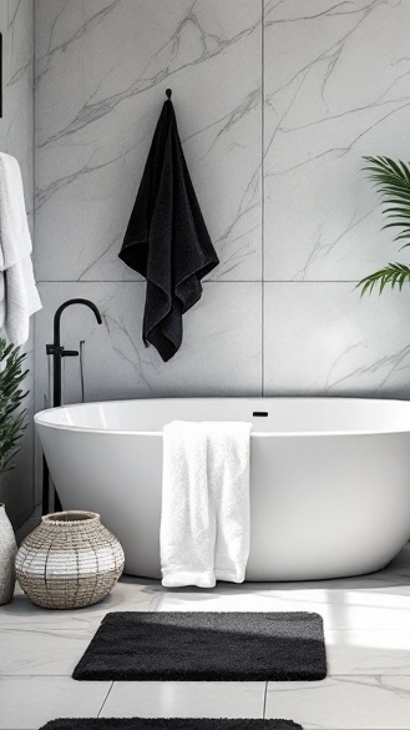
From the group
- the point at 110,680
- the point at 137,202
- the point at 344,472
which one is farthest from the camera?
the point at 137,202

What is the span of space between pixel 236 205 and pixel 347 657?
203cm

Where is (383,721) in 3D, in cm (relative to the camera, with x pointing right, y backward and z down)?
(44, -310, 87)

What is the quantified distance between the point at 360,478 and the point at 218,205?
140 centimetres

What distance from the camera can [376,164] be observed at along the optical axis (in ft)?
16.0

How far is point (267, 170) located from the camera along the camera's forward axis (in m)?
4.94

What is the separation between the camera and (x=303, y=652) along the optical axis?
3.56 metres

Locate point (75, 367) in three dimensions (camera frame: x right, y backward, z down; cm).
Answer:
(-52, -507, 1)

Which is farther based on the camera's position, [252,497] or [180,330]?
[180,330]

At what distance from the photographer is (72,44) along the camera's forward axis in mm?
4962

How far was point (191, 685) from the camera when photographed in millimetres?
3374

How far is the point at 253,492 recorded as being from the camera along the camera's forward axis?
162 inches

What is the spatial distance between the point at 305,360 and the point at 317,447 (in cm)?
98

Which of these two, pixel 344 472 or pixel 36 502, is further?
pixel 36 502

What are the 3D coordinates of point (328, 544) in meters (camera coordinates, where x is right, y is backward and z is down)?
(0.41, -4.21, 0.60)

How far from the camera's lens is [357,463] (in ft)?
13.4

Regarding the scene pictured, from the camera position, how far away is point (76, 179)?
5023 millimetres

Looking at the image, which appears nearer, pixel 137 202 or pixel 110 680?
pixel 110 680

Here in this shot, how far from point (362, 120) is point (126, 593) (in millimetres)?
2053

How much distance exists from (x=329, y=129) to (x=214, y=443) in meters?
1.52

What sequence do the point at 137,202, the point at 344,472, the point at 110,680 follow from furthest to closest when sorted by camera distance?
the point at 137,202, the point at 344,472, the point at 110,680

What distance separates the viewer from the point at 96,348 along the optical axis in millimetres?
5059

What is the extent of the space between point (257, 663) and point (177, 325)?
1747mm
